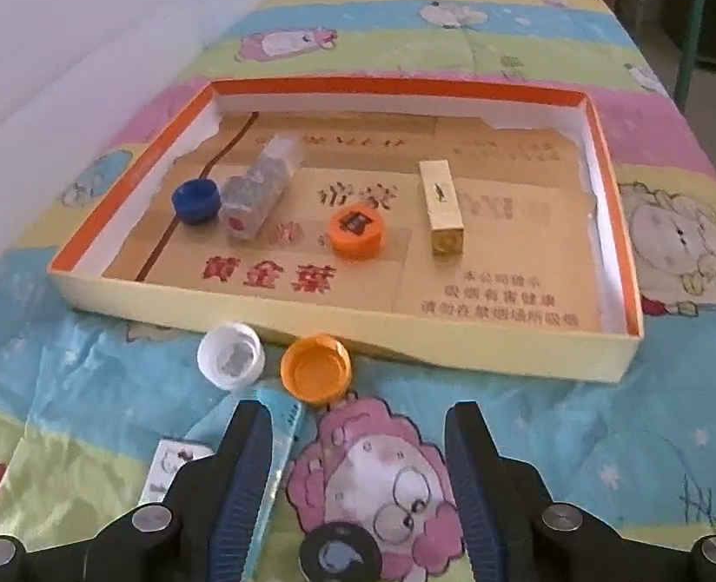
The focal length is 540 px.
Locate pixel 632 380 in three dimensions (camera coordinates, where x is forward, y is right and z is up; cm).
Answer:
(22.1, 12.5, -4.2)

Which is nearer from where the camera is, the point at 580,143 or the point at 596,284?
the point at 596,284

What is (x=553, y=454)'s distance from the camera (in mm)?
202

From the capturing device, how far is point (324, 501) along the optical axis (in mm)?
200

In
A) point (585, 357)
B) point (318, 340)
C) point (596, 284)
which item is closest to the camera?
point (585, 357)

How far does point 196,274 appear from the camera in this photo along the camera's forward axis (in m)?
0.294

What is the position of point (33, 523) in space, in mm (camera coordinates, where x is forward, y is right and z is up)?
(194, -146, -106)

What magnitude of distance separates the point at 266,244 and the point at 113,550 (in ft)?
0.806

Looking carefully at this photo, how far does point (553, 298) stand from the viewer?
0.258 meters

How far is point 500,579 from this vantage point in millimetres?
69

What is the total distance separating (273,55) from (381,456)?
45.8 centimetres

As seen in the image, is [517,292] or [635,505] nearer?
[635,505]

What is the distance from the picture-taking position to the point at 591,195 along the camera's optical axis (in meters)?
0.304

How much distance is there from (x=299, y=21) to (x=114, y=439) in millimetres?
557

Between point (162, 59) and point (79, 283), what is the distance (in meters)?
0.359

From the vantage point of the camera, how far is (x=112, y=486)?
0.208 metres

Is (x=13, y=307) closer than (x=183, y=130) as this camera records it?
Yes

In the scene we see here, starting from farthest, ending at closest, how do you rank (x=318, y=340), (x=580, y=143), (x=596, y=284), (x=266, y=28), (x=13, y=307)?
1. (x=266, y=28)
2. (x=580, y=143)
3. (x=13, y=307)
4. (x=596, y=284)
5. (x=318, y=340)

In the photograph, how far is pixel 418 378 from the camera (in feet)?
0.769

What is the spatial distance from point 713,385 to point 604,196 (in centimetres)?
12.5

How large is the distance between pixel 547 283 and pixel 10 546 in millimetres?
256

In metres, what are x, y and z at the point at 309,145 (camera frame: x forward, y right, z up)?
(0.375, -0.035, 0.104)

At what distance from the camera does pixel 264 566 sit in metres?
0.182
